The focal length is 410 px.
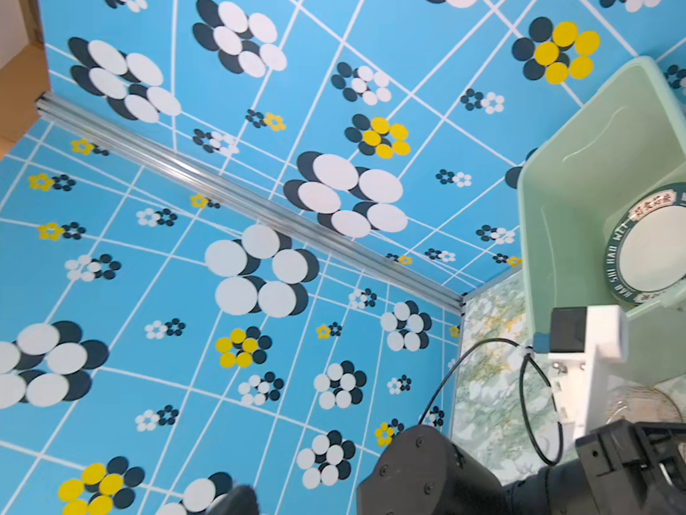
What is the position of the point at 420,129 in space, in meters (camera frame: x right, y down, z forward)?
(0.144, -0.212, 0.723)

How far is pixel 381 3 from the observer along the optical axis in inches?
22.92

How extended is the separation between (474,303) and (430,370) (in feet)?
0.65

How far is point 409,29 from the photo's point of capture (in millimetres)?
595

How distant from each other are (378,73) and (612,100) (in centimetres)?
36.0

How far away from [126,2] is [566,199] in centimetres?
74.2

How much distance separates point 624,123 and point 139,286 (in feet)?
2.89

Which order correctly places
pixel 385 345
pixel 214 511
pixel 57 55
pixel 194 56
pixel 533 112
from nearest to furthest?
pixel 214 511, pixel 533 112, pixel 194 56, pixel 57 55, pixel 385 345

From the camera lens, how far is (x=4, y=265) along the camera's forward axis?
0.82 m

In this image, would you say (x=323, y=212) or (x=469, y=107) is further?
(x=323, y=212)

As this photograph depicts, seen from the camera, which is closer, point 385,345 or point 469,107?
point 469,107

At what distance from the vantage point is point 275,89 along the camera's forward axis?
0.76 metres

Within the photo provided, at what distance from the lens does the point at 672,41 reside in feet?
1.53

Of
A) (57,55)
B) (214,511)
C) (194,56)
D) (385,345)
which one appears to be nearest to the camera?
(214,511)

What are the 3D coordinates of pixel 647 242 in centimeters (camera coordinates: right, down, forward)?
(46.7, -2.4, 54.1)

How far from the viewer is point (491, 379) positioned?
818 millimetres

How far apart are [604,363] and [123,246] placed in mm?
868

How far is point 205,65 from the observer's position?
0.77 m

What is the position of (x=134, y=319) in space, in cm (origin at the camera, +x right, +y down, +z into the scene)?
(-35.1, 10.6, 85.1)

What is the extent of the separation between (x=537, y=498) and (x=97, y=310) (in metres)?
0.81

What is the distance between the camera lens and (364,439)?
35.54 inches

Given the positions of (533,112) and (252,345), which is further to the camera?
(252,345)

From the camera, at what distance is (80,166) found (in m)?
0.92
